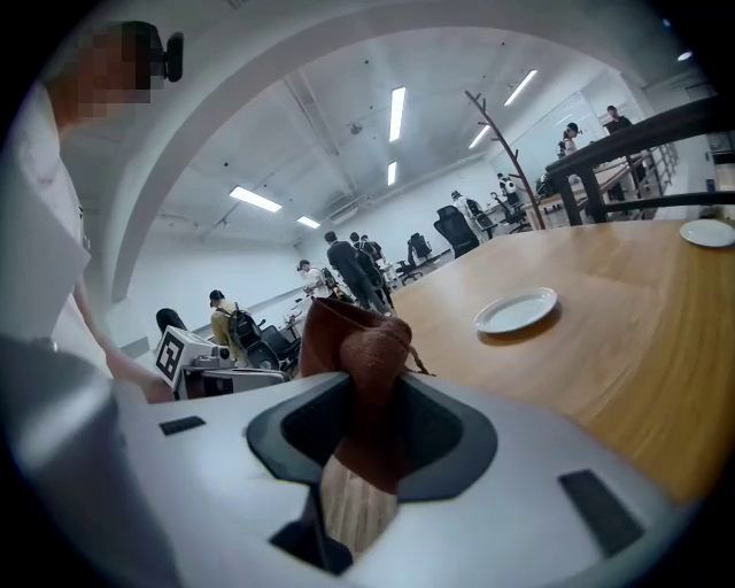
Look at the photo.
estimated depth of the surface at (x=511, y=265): 19.3 in
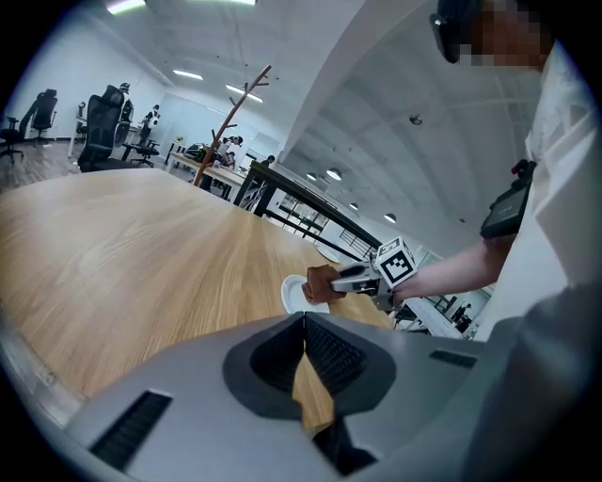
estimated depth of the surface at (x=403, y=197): 173.5 in
